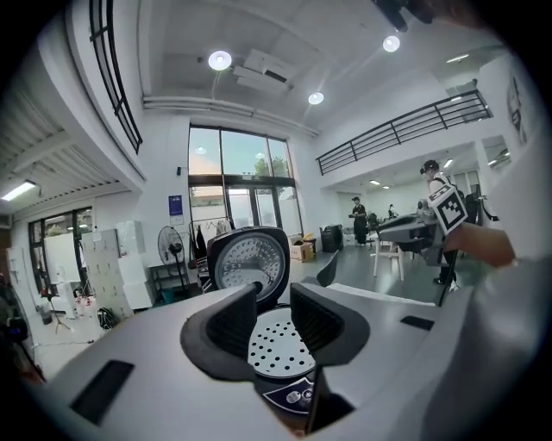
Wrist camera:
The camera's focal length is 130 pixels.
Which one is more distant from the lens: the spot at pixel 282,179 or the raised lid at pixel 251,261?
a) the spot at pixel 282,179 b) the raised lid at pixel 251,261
a) the spot at pixel 282,179
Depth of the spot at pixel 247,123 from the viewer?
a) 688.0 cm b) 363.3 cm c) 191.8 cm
b) 363.3 cm
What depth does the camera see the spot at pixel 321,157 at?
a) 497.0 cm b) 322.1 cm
a) 497.0 cm
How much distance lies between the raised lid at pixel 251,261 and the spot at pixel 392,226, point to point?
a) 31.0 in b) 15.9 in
b) 15.9 in
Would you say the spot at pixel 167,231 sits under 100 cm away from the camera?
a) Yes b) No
b) No
